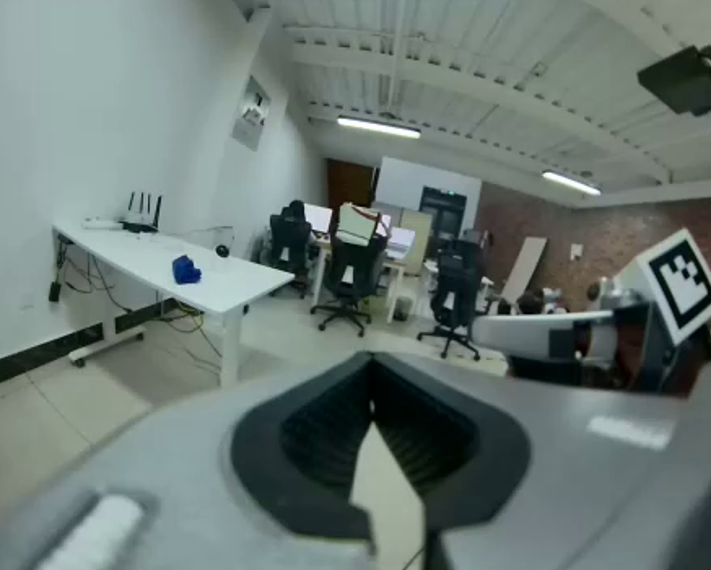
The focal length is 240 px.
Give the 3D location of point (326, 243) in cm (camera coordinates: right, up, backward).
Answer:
(-33.0, 46.1, -270.4)

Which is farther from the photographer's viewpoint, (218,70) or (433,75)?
(433,75)

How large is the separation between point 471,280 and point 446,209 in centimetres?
279.3

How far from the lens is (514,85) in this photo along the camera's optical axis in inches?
66.61

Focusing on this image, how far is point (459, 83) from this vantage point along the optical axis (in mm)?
1803

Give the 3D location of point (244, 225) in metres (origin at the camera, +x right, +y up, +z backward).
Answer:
(-1.150, 0.582, -2.347)

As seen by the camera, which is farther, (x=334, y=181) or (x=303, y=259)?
(x=334, y=181)

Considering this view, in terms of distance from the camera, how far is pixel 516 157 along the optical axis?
324.9 cm

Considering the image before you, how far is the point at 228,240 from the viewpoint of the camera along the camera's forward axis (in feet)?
6.99

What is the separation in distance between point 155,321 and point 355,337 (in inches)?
66.70

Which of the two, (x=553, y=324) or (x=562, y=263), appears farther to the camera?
(x=562, y=263)

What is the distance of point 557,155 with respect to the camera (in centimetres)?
282.4

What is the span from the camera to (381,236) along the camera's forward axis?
213.7 cm

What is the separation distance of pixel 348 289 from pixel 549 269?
4.72 meters

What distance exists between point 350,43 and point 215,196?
2006 mm

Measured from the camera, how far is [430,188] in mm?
4255

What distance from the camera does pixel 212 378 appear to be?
4.426ft

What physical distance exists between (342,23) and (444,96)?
60.01 inches

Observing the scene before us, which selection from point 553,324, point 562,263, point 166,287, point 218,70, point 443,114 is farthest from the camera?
point 562,263

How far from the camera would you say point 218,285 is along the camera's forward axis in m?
0.81

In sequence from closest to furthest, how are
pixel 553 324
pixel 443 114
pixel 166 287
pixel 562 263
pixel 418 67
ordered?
1. pixel 553 324
2. pixel 166 287
3. pixel 418 67
4. pixel 443 114
5. pixel 562 263

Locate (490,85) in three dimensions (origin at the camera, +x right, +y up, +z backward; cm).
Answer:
(139.7, 195.8, -175.2)

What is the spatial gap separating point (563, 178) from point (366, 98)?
3.14 meters
